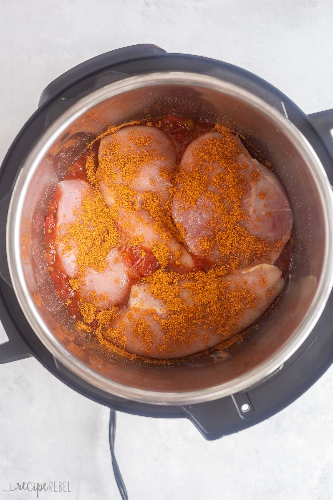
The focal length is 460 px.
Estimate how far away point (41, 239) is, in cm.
39.9
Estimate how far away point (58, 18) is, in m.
0.459
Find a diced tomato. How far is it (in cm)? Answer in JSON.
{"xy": [139, 262], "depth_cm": 40.6}
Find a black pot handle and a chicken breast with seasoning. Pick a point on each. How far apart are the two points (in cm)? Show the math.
Black pot handle: pixel (97, 66), depth ≈ 34.5 cm
Chicken breast with seasoning: pixel (186, 309), depth ≈ 38.8 cm
Offset in the image plane ≈ 20.0 cm
Depth offset = 38.8 − 34.5 = 4.3 cm
Straight-line distance = √(offset in the image plane² + depth offset²) = √(20.0² + 4.3²) = 20.5 cm
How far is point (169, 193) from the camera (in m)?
0.404
